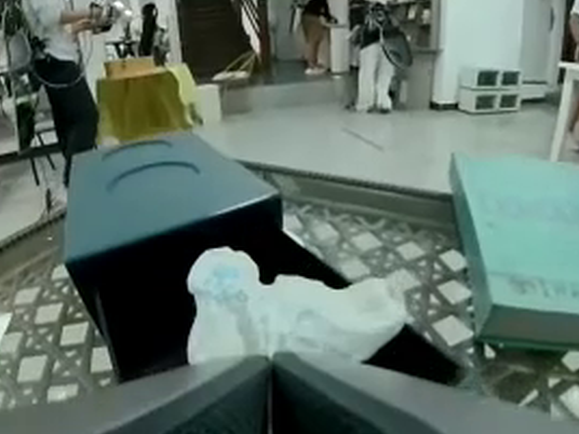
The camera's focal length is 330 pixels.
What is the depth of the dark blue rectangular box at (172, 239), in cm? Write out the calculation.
Real span ≈ 14.5 cm
Edge pixels: (73, 288), (276, 190)
Apparent span = sqrt((276 - 73)^2 + (288 - 190)^2) = 225 px
Depth = focal length * real span / apparent span = 330 * 14.5 / 225 = 21.3 cm
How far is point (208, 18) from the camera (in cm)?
644.0
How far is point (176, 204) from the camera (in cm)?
22.7
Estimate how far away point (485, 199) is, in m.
0.277
